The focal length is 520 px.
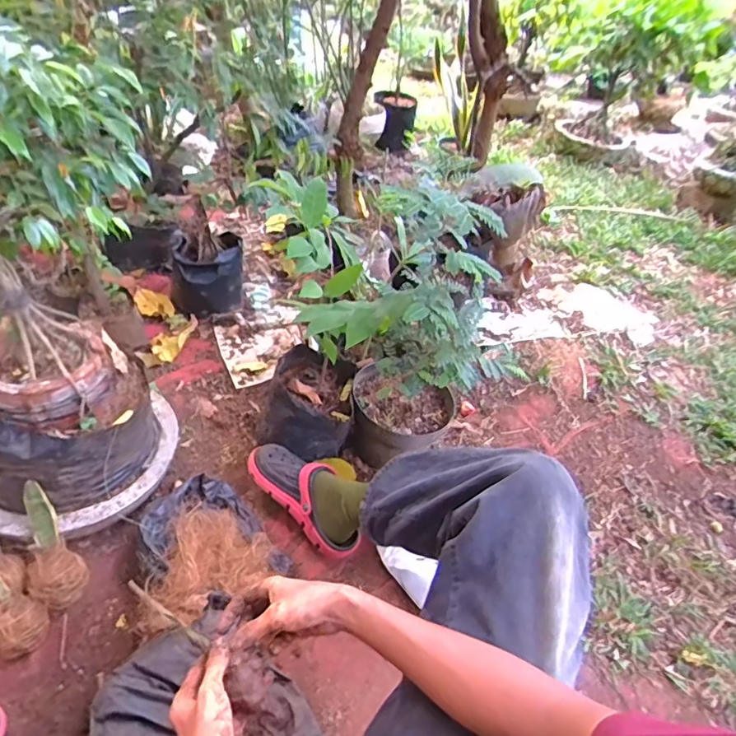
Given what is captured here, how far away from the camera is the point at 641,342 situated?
1.513 metres

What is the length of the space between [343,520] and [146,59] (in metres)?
1.056

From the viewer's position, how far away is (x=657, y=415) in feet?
4.208

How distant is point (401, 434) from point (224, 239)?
0.711 metres

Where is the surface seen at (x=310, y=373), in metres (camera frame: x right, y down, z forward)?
(-0.117, 0.011, 1.068)

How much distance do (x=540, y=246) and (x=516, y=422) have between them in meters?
0.868

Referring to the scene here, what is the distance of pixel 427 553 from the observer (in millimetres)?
771

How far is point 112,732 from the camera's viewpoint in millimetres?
671

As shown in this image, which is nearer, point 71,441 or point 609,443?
point 71,441

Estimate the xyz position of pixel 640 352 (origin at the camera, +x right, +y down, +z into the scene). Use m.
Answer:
(0.764, -0.043, 1.462)

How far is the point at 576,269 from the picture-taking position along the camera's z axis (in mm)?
1728

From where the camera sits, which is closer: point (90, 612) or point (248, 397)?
point (90, 612)

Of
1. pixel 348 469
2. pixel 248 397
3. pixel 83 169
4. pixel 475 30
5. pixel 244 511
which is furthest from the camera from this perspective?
pixel 475 30

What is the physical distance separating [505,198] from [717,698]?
1.139 metres

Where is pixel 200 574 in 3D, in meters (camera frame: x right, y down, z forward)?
(-0.254, 0.313, 0.790)

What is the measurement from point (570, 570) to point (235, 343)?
38.18 inches

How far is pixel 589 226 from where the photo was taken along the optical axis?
1.942m

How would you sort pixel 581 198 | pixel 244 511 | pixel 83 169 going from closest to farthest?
pixel 83 169 → pixel 244 511 → pixel 581 198

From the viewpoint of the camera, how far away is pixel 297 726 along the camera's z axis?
73.6cm

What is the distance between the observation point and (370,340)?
1147mm

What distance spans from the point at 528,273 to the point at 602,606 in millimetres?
915

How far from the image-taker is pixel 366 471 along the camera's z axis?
1064mm

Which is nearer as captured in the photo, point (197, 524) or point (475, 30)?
point (197, 524)
